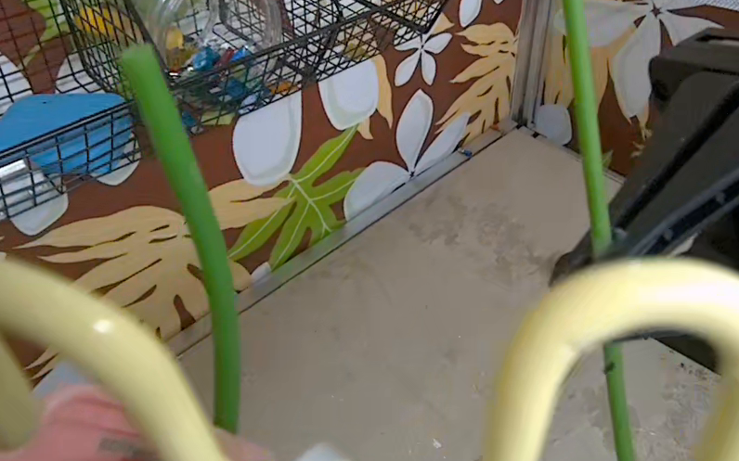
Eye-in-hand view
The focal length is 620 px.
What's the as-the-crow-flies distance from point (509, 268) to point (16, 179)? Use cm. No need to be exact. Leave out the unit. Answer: 48
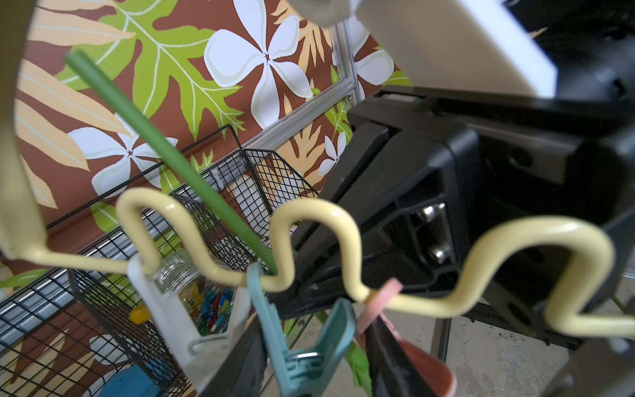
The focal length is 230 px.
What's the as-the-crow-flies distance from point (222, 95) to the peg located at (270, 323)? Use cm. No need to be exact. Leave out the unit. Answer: 36
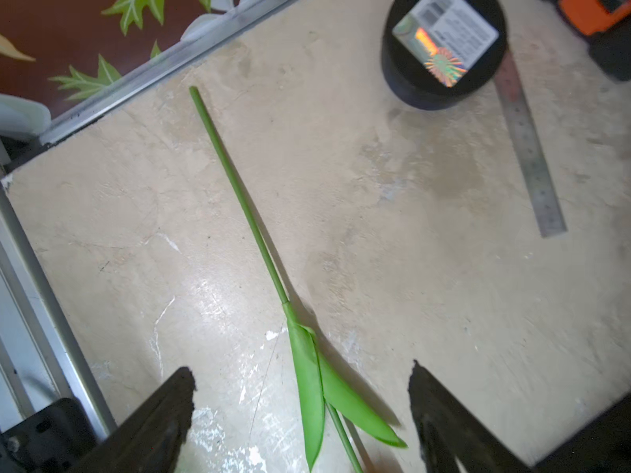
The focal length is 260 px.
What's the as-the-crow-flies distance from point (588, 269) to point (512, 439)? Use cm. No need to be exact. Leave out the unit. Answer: 13
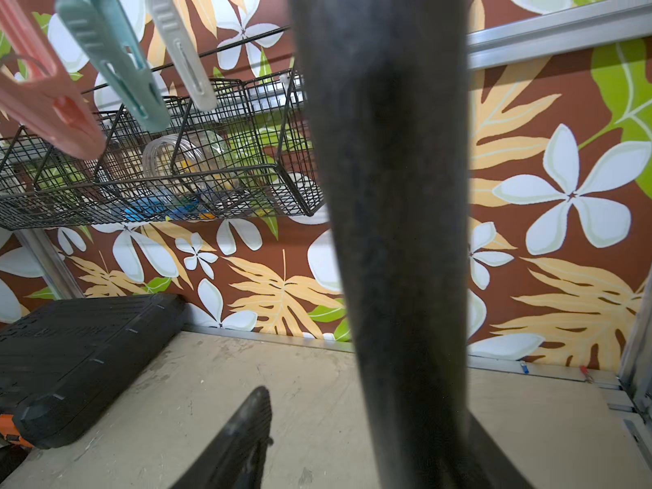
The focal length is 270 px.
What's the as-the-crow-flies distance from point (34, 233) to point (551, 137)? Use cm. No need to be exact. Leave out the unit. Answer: 106
